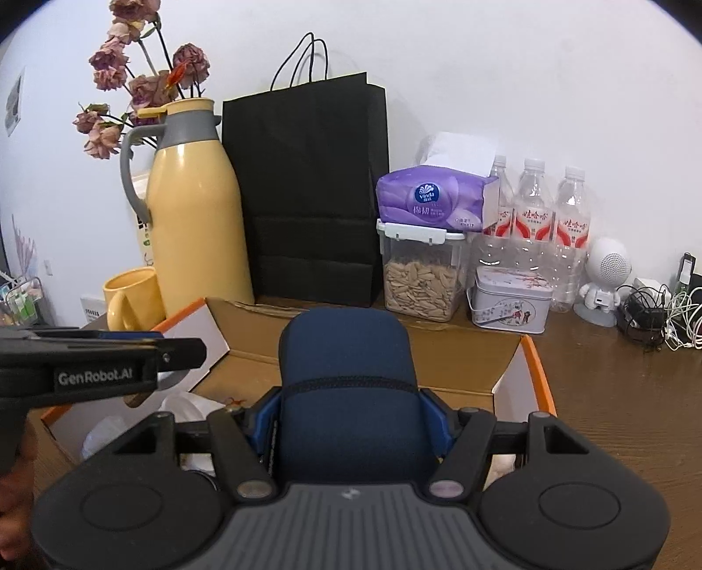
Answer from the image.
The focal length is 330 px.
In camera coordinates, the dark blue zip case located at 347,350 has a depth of 131 mm.
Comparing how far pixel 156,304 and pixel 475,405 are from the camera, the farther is pixel 156,304.
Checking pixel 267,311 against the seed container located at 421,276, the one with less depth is pixel 267,311.
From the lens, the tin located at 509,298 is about 381 mm away.
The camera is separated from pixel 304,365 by 129 mm.
